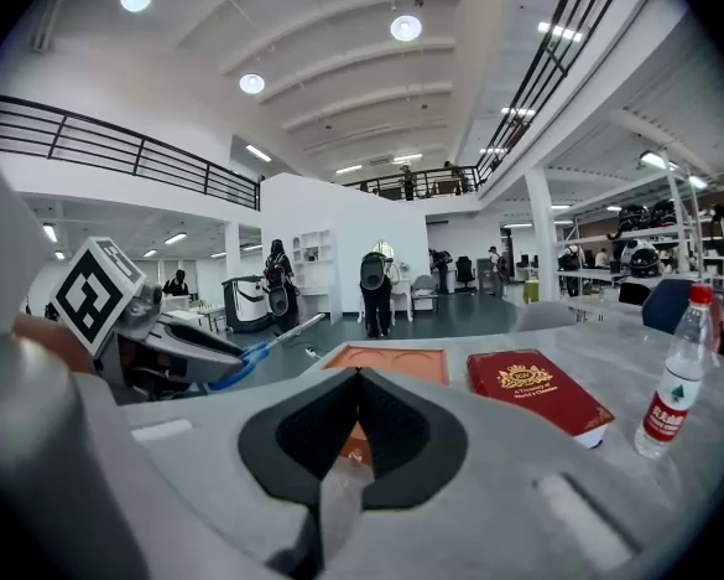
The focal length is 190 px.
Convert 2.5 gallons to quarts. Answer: 10 quarts
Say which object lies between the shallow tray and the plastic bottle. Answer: The book
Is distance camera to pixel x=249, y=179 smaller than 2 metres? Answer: Nope.
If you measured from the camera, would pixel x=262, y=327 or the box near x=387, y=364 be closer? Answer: The box near x=387, y=364.
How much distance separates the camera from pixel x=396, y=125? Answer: Roughly 4.23 metres.
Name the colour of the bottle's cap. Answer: The bottle's cap is red.
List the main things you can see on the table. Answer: A book, a plastic bottle and a shallow tray
